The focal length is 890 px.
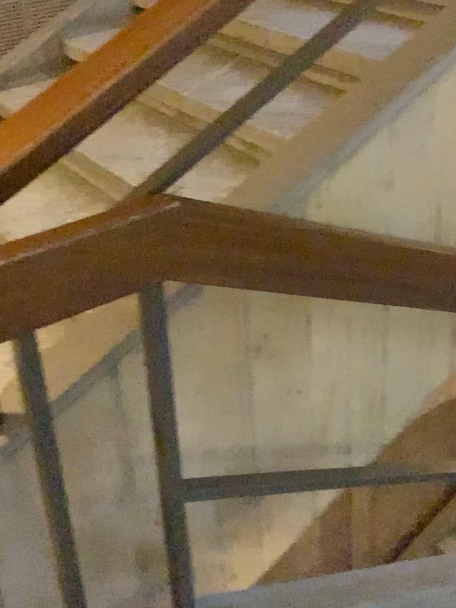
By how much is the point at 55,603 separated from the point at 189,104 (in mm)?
1765

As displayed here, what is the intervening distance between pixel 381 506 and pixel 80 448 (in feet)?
3.28

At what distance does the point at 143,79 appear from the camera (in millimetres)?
1347

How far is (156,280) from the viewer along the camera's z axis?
127 cm

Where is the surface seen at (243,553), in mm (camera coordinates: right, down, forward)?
(34, 528, 1925)

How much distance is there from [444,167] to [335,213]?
0.29 meters

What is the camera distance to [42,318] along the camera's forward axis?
119 cm

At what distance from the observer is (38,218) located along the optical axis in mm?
2790

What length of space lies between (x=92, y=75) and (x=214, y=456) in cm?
78

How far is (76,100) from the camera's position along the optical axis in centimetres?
131

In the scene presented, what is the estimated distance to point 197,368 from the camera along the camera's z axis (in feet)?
5.38

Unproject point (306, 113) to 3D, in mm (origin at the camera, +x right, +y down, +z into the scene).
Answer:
(230, -561, 2578)

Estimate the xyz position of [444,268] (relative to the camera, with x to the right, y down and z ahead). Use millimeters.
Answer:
(392, -65, 1600)

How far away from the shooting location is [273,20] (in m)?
2.87

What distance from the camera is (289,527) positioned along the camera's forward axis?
2010 millimetres

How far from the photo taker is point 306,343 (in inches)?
69.8
